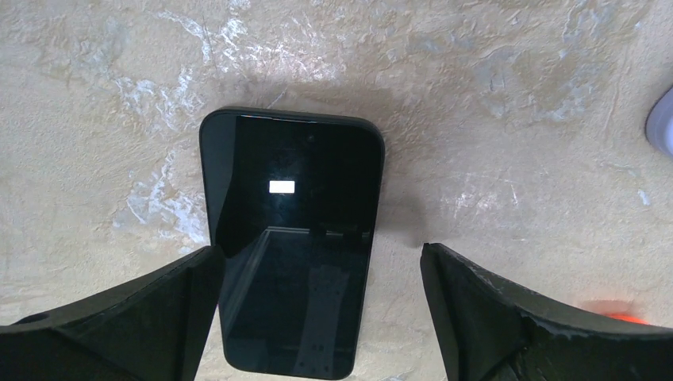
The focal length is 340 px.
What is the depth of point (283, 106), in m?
0.132
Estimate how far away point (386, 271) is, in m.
0.165
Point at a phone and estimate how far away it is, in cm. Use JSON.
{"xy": [293, 163], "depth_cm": 13.3}
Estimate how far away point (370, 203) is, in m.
0.140
